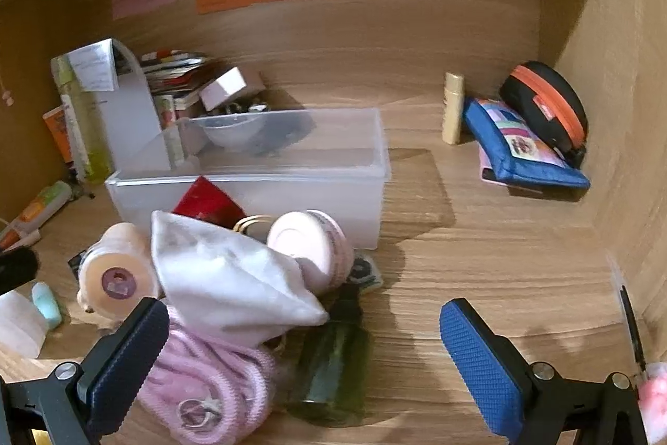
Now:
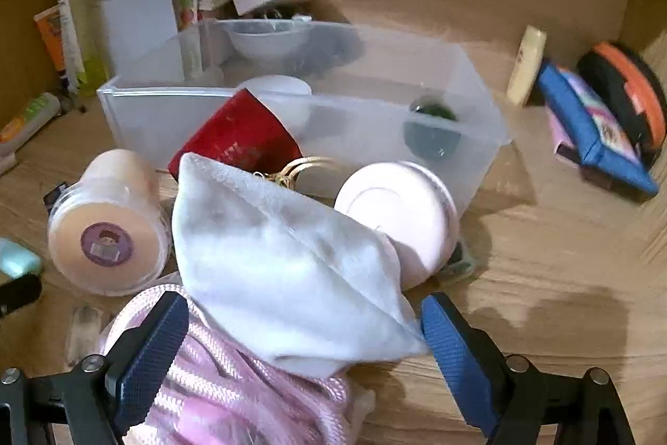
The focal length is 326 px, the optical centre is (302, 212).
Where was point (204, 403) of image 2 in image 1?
[180, 375]
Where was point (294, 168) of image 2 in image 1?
[241, 225]
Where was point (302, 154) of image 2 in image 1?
[245, 215]
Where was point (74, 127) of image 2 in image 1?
[86, 209]
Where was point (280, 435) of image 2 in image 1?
[226, 391]
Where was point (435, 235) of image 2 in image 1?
[323, 251]
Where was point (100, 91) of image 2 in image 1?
[107, 182]
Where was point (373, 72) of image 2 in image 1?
[314, 145]
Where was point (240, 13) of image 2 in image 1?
[209, 110]
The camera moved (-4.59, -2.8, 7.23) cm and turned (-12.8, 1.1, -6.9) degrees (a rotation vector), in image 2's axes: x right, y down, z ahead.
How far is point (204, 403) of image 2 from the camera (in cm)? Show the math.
Match in image 1: (180, 375)
Lens distortion: too large to triangulate
Estimated depth ≈ 11.0 cm
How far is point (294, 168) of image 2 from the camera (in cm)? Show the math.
Match in image 1: (241, 225)
Lens distortion: small
With the camera's turn undone = (241, 225) rotated by (12.8, -1.1, 6.9) degrees = (237, 143)
Shift in x = 237 - 294 = -57 px
Pixels from centre = 237 - 302 = -65 px
Depth = (focal length · move right - pixels from centre · move ahead) / shift = (326 · (-4.59) - (-65) · 7.23) / (-57) = (-1496.34 - (-469.95)) / (-57) = -1026.39 / (-57) = 18.0 cm
